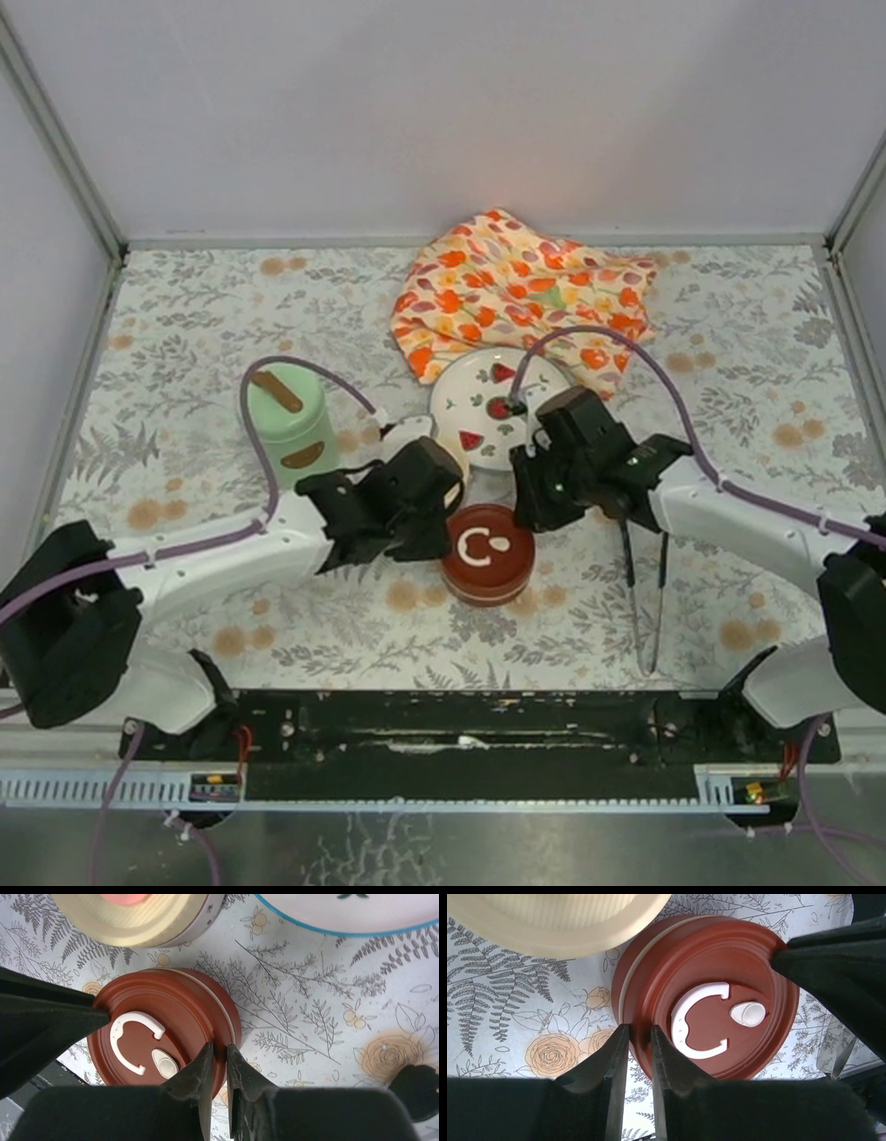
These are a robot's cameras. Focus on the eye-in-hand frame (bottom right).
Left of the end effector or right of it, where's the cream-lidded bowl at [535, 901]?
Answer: Easy: left.
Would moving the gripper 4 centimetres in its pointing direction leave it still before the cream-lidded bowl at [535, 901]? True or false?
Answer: false
